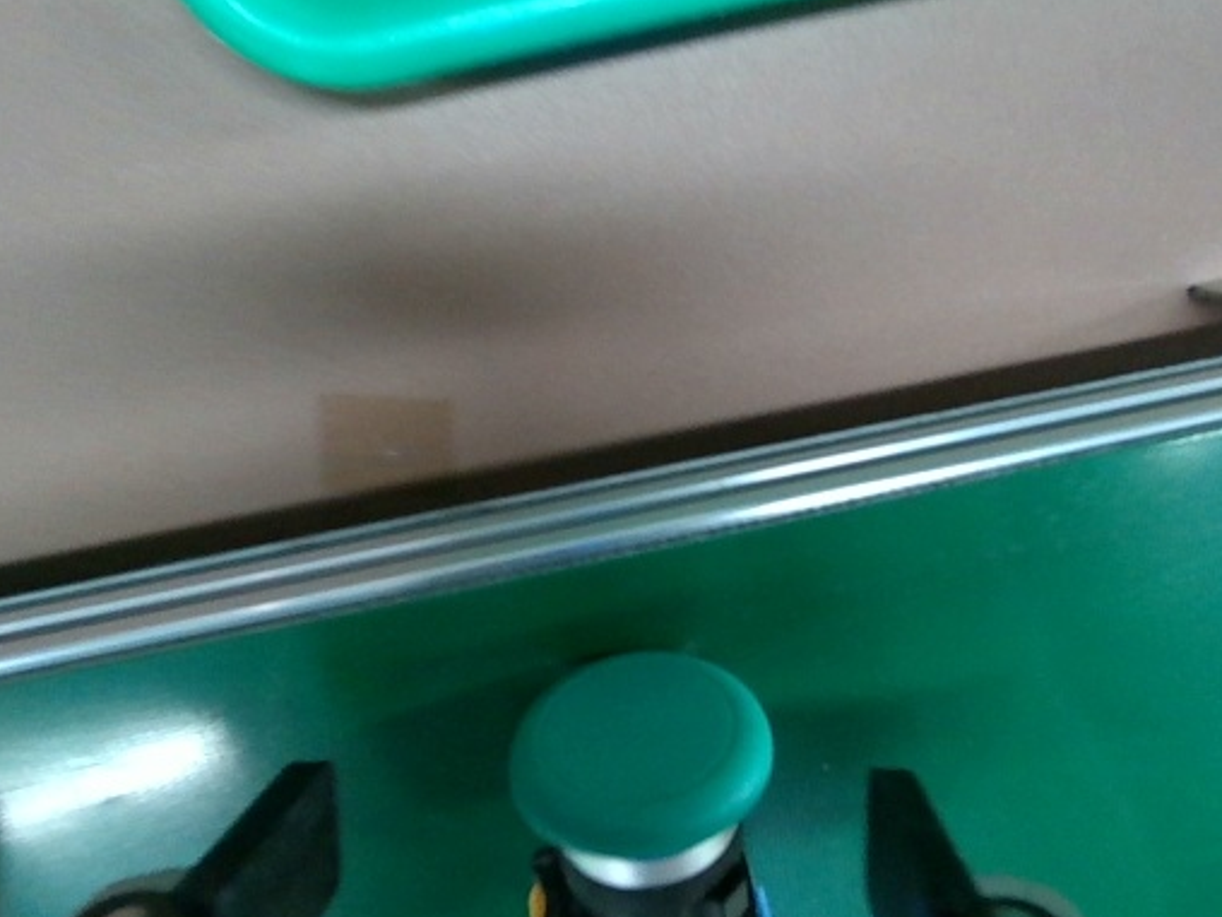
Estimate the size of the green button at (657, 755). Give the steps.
Real size ≈ 4.2 cm
Opposite edges: (513, 755), (770, 755)
Apparent size = 770 − 513 = 257 px
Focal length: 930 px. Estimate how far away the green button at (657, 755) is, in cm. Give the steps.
Distance = focal length × real size / apparent size = 930 × 4.2 / 257 = 15.2 cm
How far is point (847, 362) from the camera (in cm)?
21.6
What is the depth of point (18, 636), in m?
0.148
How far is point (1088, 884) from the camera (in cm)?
18.3
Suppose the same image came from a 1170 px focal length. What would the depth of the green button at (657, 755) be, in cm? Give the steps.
Distance = focal length × real size / apparent size = 1170 × 4.2 / 257 = 19.1 cm
